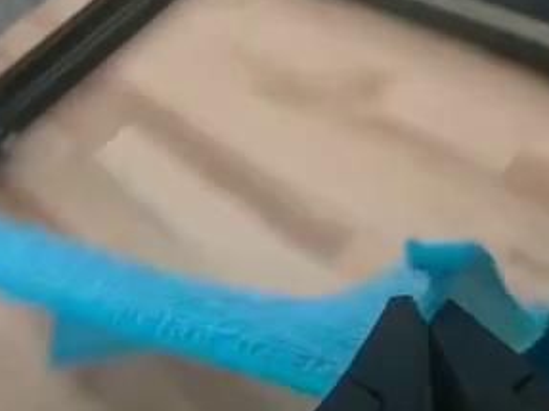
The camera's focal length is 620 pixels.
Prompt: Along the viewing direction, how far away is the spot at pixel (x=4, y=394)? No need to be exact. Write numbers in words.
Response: Four hundred seventy-nine millimetres.

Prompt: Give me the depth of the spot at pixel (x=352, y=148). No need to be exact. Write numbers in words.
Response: Four hundred ninety-seven millimetres.

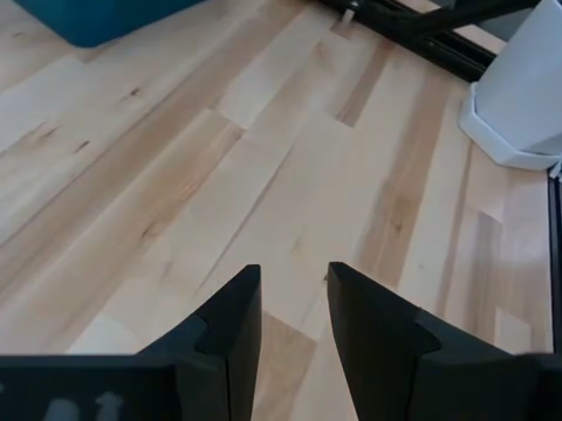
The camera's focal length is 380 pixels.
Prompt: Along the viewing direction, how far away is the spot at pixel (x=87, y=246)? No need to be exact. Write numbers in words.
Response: Two hundred forty-six millimetres.

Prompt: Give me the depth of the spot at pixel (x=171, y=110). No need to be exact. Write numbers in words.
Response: Three hundred thirty-seven millimetres.

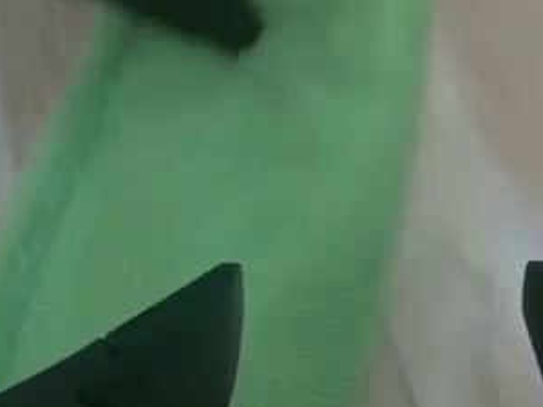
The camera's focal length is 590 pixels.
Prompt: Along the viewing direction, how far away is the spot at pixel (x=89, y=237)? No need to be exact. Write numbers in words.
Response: One hundred eighty-two millimetres.

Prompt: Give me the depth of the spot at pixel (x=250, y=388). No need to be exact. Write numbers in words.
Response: One hundred fifty-five millimetres.

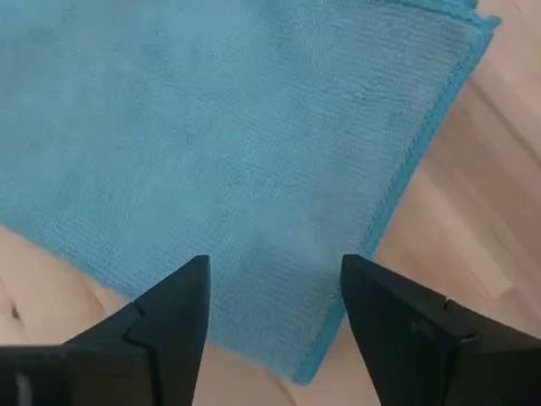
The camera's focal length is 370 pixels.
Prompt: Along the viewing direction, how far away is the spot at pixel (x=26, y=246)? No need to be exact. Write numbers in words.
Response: One hundred forty-three millimetres.

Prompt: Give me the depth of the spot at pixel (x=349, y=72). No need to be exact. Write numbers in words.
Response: One hundred forty-one millimetres.

